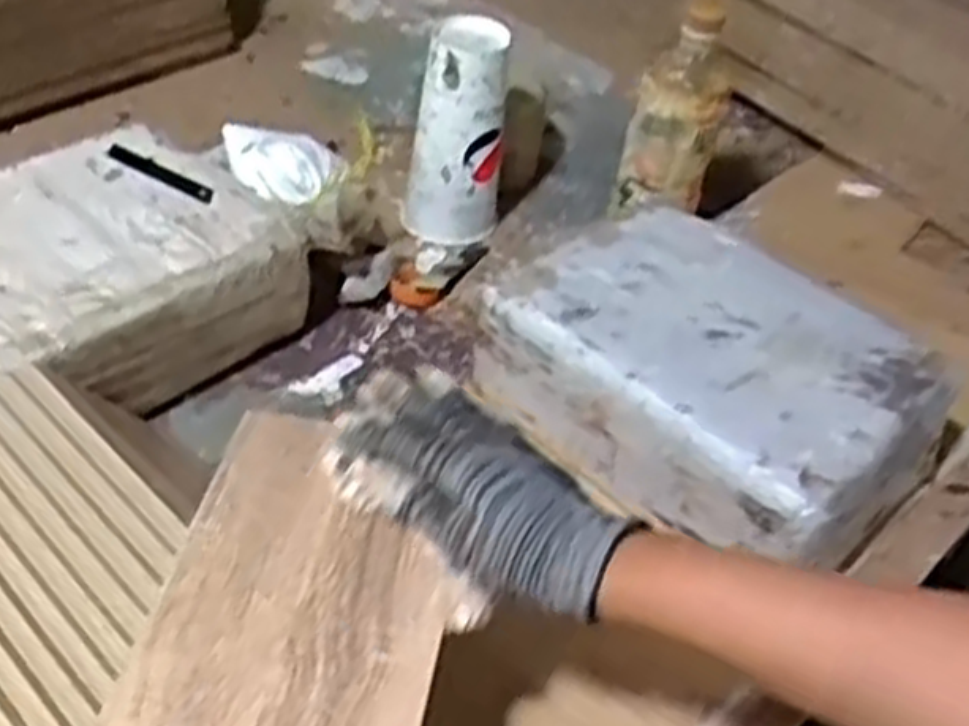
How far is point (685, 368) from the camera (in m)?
0.74
